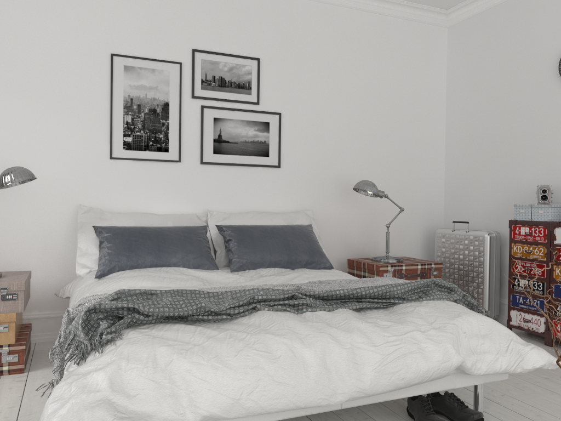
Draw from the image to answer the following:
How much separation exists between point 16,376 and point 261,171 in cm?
237

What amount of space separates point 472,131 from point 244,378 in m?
3.84

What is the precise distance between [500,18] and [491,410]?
11.5 feet

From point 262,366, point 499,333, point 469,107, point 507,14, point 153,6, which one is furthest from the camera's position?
point 469,107

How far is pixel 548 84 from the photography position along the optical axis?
157 inches

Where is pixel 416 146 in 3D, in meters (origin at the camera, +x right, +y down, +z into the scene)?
(1.37, -0.65, 4.92)

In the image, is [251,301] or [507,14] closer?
[251,301]

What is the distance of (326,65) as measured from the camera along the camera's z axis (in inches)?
177

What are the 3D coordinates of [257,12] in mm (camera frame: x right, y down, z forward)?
(-197, -1714, 4216)

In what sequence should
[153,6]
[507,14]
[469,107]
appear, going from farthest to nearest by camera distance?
[469,107] > [507,14] > [153,6]

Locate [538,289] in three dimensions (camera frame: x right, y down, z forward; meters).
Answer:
(1.98, 0.61, 3.72)

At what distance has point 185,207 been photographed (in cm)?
399

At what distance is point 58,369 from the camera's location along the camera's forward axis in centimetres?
219

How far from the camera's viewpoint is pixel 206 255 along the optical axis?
11.1 ft

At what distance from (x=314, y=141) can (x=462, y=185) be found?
160cm

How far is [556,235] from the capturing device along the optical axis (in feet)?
11.8

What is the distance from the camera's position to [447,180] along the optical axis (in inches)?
198

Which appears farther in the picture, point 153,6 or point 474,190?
point 474,190

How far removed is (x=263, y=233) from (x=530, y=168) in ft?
7.71

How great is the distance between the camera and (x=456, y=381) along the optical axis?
2213mm

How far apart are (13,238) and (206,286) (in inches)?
65.0

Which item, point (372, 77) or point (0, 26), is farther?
point (372, 77)

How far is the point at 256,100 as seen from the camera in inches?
166
